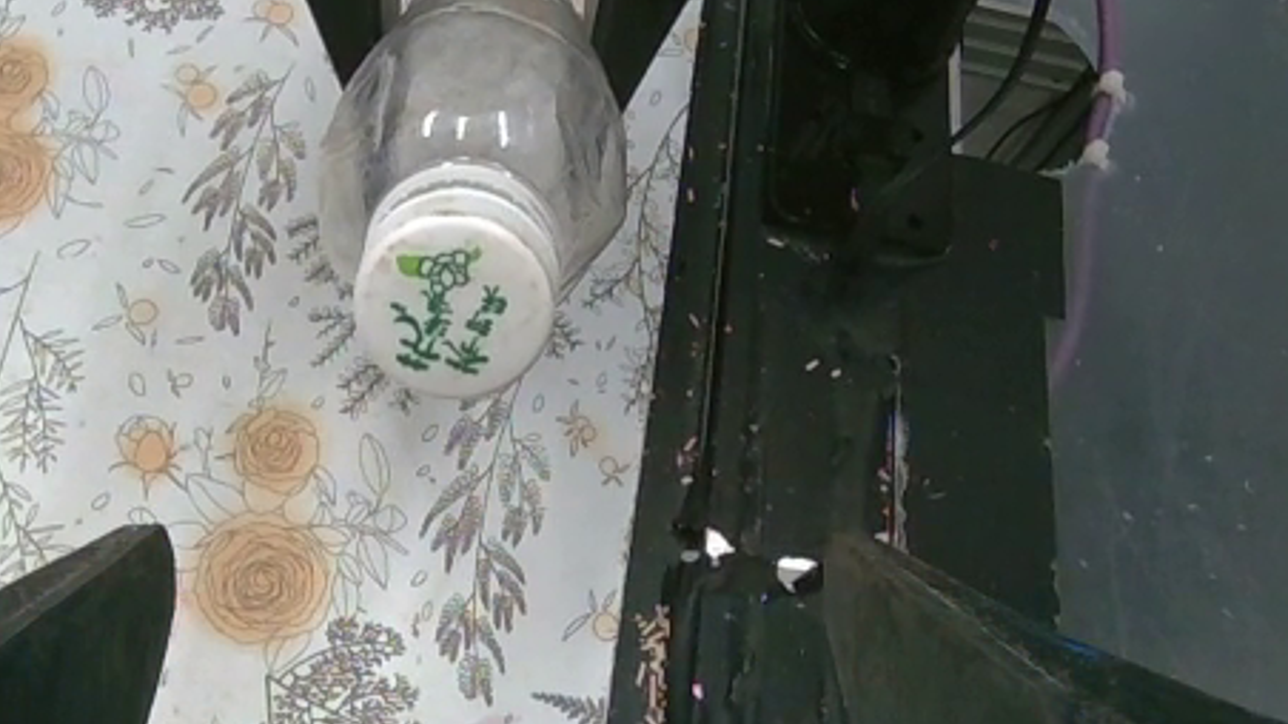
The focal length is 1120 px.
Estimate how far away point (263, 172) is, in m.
0.388
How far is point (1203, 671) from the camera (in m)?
0.358
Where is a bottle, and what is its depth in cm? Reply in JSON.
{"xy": [471, 181], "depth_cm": 16.7}
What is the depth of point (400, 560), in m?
0.338
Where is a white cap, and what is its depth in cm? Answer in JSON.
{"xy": [460, 283], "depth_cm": 15.9}
